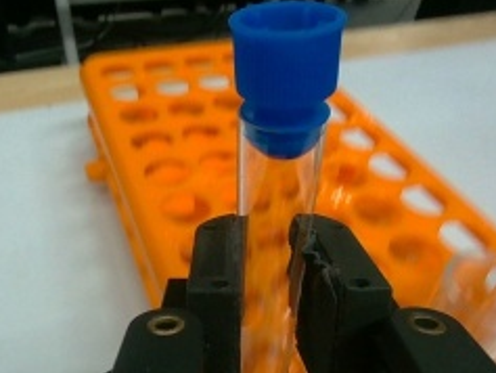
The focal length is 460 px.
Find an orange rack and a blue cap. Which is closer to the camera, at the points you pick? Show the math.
Orange rack: pixel (162, 97), depth ≈ 22.1 cm
Blue cap: pixel (260, 24), depth ≈ 6.4 cm
Comparison: 6.4 < 22.1
Closer to the camera: blue cap
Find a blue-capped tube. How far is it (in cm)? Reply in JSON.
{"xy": [271, 162], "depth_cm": 6.7}
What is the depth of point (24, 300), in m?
0.190
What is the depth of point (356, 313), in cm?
7.3
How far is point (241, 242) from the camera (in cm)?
7.9
